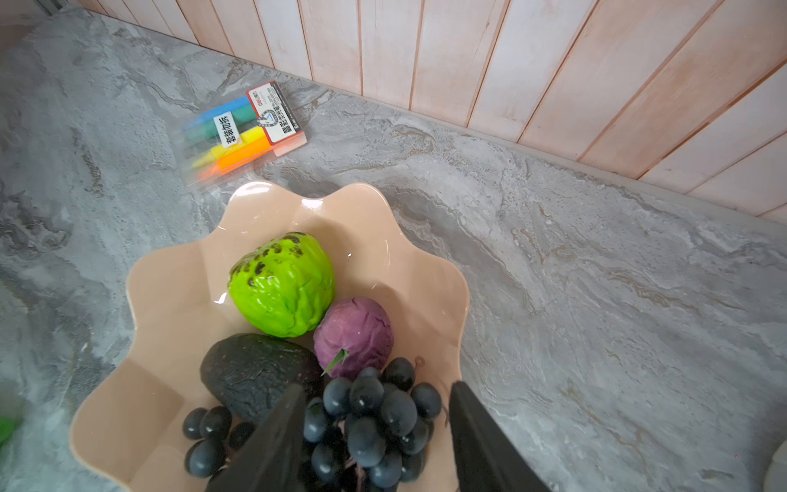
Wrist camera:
Sorting objects by depth in ascending order, with depth measured from the camera, which comes last, the bumpy lime-green ball located at (283, 284) or the highlighter pack located at (250, 130)? Format: JSON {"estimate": "the highlighter pack"}
Which is nearer to bumping into the top border of the picture: the highlighter pack located at (250, 130) or the purple ball located at (353, 329)? Format: JSON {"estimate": "the highlighter pack"}
Which direction of camera yaw, right or left, would take the fruit bowl located at (129, 443) farther from the middle of the image? Format: JSON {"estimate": "right"}
When painting this scene from back to front, would the highlighter pack located at (250, 130) be painted before the purple ball located at (353, 329)? Format: JSON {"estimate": "yes"}
Which half of the picture (right or left) would you mask so that the highlighter pack located at (250, 130) stays visible? Format: JSON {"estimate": "right"}
If the gripper swept sideways toward the highlighter pack located at (250, 130), which of its sides, left or right, would the gripper reach first, as seen from the camera? Format: JSON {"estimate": "right"}
